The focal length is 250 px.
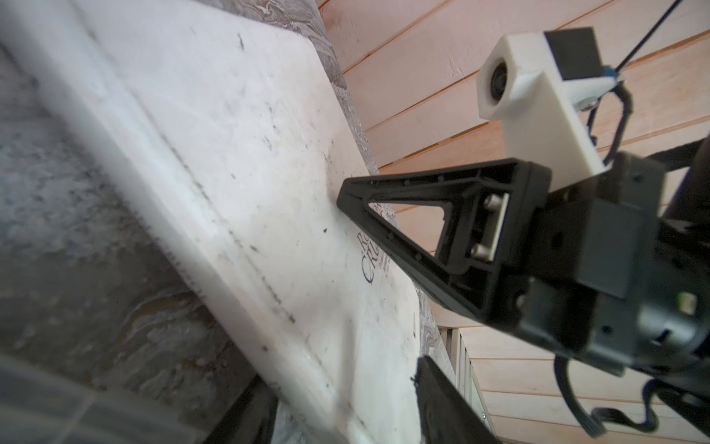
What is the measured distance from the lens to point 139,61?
65 millimetres

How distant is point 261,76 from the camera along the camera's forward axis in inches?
4.45

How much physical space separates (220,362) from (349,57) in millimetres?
313

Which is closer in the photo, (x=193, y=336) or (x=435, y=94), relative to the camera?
(x=193, y=336)

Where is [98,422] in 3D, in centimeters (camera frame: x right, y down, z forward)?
(-6.5, 4.7, 6.4)

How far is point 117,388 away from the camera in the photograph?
6.8 cm

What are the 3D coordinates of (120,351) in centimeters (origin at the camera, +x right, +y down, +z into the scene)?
(-6.5, 3.3, 7.0)

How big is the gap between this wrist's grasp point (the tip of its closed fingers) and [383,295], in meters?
0.073

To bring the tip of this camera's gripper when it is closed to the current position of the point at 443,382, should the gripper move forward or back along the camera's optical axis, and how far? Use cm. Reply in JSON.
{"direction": "back", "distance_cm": 1.7}

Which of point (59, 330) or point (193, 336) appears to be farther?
point (193, 336)

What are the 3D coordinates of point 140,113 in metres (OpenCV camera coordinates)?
(-0.053, -0.027, 0.064)

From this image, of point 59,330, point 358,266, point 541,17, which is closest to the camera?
point 59,330

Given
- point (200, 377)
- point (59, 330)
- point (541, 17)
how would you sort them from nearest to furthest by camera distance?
point (59, 330), point (200, 377), point (541, 17)

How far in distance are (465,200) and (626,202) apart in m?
0.052

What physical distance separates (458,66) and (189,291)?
305mm

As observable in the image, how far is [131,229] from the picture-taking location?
0.075 meters

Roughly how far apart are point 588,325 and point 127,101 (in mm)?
146

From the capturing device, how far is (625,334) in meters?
0.075

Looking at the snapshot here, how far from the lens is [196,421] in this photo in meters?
0.082

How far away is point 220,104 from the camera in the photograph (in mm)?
84

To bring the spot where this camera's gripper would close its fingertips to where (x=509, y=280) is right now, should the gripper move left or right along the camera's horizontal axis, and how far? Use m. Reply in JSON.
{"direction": "right", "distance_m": 0.064}

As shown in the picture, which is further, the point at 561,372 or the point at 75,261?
the point at 561,372

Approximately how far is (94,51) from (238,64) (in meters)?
0.050

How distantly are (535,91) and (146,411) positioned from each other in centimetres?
19.6

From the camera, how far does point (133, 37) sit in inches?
2.59

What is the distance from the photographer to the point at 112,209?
0.072 metres

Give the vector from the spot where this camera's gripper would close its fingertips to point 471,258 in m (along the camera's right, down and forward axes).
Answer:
(0.054, -0.039, 0.013)
